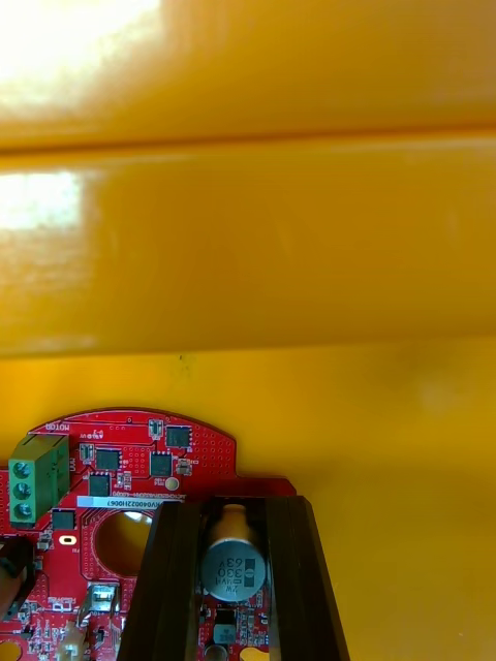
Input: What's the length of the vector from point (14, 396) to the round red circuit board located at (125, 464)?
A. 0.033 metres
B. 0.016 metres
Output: A
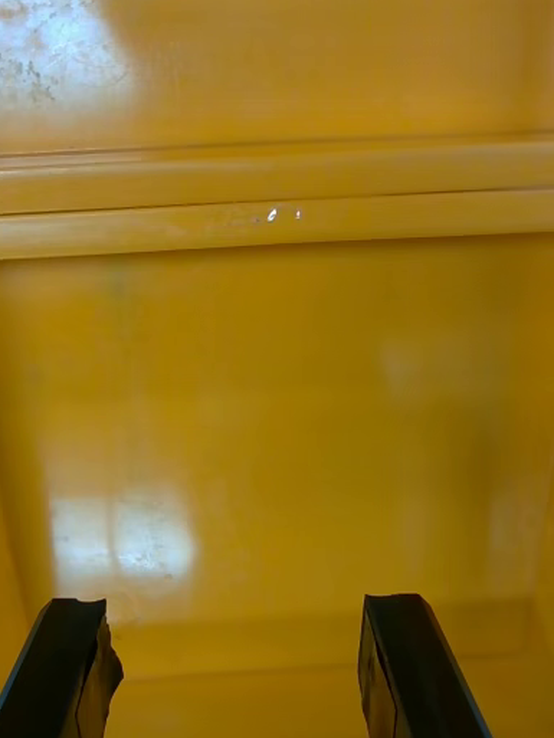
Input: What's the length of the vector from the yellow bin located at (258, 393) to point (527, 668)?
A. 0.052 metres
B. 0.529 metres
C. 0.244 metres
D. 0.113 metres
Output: C
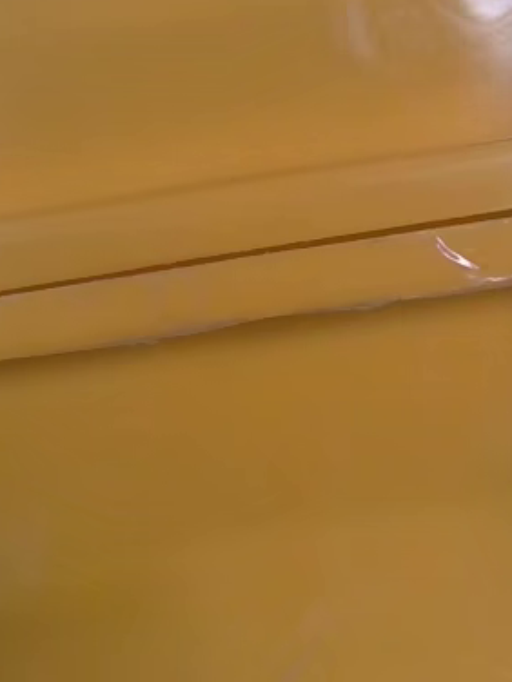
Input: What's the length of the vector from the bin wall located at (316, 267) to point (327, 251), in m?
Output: 0.005 metres.
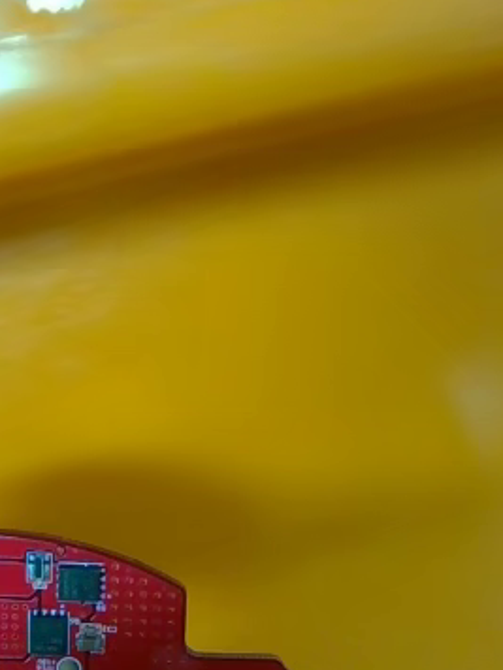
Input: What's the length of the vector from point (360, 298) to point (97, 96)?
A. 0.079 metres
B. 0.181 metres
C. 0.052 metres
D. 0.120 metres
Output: A
